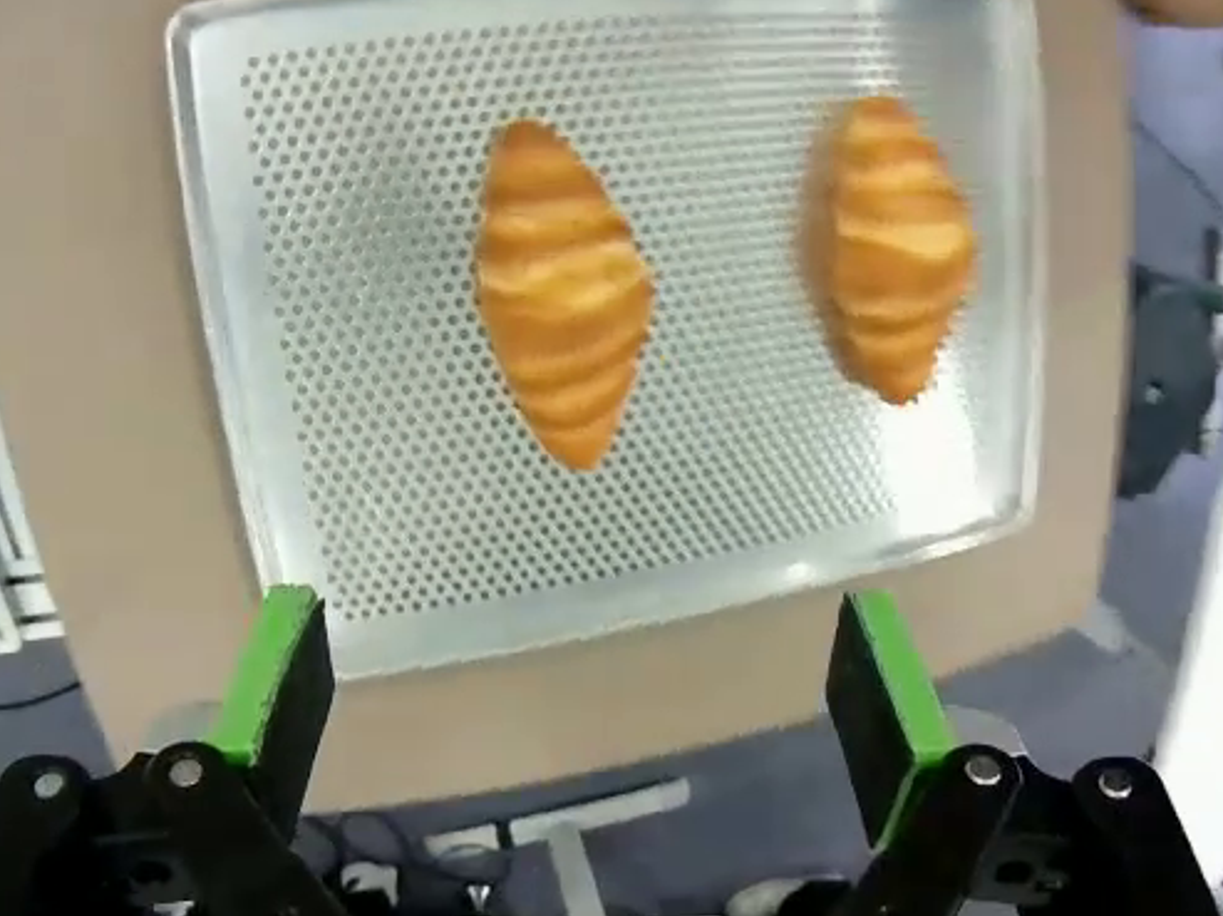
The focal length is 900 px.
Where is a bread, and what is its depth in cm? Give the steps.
Location: (561, 271)
Opposite edges: (497, 137), (619, 422)
Size in pixels = sqrt((619 - 497)^2 + (422 - 137)^2) = 310 px
Physical size: about 12.8 cm
Distance from the camera = focal length * physical size / size in pixels = 900 * 12.8 / 310 = 37.2 cm
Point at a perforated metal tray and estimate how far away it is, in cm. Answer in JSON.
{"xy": [341, 110], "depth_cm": 35.2}
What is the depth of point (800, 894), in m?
1.647
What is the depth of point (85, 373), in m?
0.353
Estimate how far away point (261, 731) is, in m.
0.098
